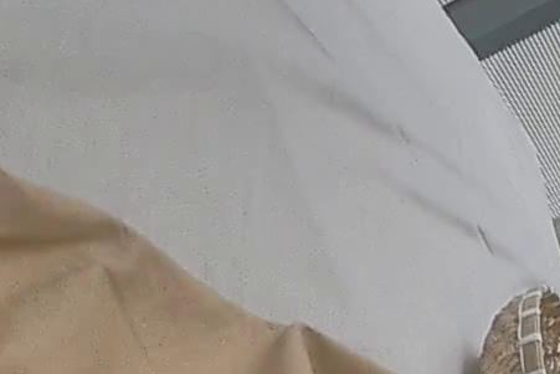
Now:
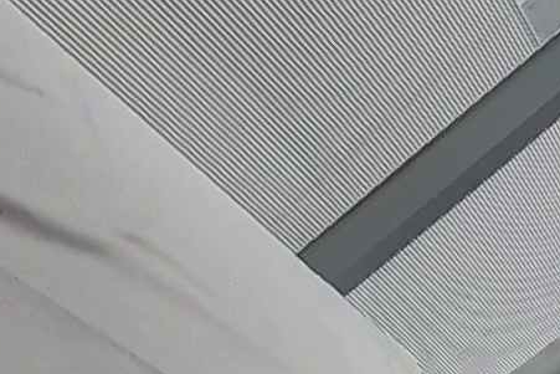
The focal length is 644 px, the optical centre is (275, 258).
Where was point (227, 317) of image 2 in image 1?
[366, 18]
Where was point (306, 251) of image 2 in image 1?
[443, 4]
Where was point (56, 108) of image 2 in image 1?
out of view
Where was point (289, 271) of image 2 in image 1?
[427, 16]
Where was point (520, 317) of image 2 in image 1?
out of view
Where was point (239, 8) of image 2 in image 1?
out of view
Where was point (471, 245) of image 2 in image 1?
out of view
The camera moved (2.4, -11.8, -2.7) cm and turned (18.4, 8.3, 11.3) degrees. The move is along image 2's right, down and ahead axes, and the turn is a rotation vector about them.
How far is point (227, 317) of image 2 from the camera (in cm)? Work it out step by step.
In image 1: (366, 18)
Lens distortion: too large to triangulate
Depth: about 81.8 cm
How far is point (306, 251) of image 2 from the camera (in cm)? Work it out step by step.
In image 1: (443, 4)
Lens distortion: too large to triangulate
Depth: about 159.8 cm
